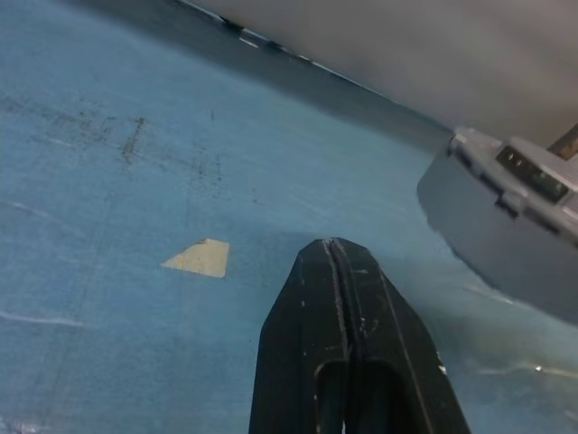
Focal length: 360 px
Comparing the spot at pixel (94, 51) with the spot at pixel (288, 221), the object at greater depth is the spot at pixel (94, 51).
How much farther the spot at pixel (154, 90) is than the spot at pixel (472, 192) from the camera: 7 in.
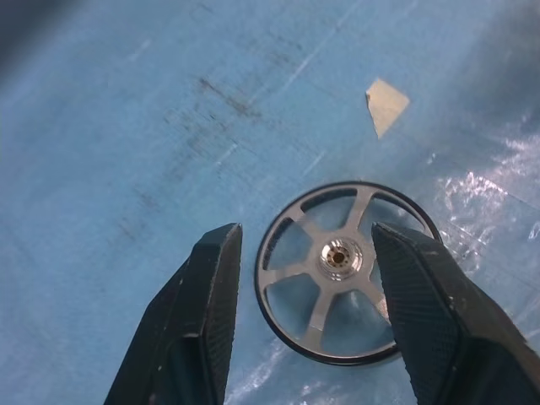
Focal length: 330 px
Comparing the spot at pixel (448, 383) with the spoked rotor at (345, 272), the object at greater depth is the spoked rotor at (345, 272).
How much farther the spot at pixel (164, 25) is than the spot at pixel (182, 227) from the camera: 2 in.
